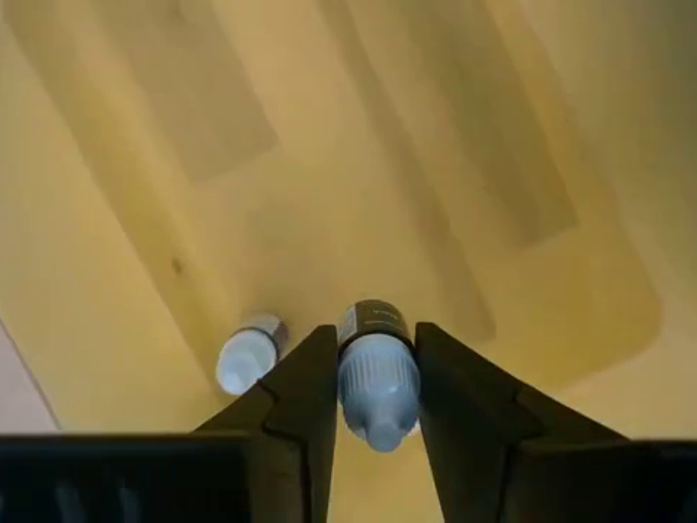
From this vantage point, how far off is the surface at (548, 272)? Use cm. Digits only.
17.6
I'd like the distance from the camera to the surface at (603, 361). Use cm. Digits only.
18.0
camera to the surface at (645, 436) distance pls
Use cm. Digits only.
18.2
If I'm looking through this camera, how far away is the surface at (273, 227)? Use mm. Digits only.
177
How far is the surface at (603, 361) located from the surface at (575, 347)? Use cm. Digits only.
1.2
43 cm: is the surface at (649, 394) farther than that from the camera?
no
